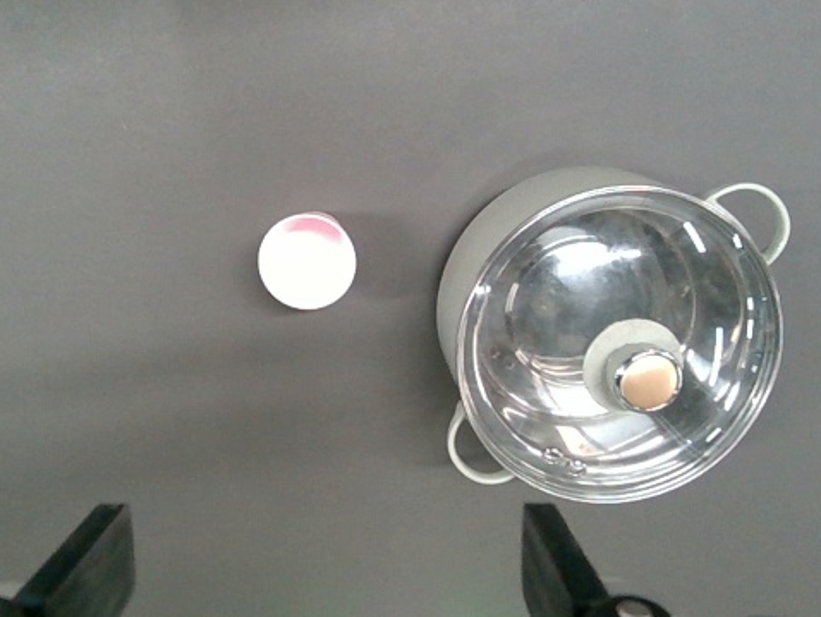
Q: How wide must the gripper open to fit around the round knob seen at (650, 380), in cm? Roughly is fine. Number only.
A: 4
